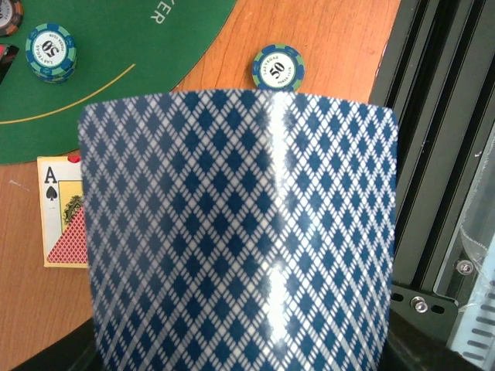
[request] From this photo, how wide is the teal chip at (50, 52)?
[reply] approx. 4.1 cm
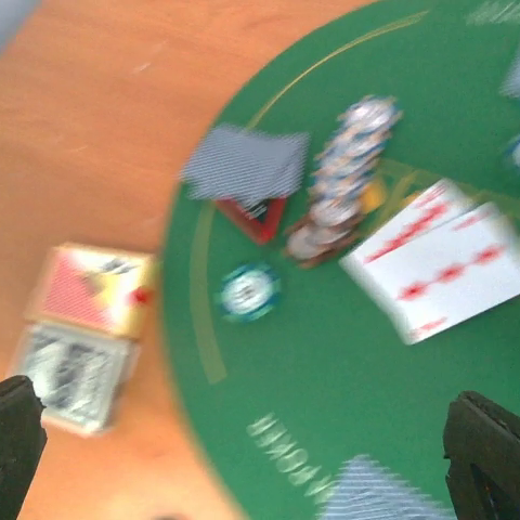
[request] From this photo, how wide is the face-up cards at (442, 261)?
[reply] approx. 10.3 cm
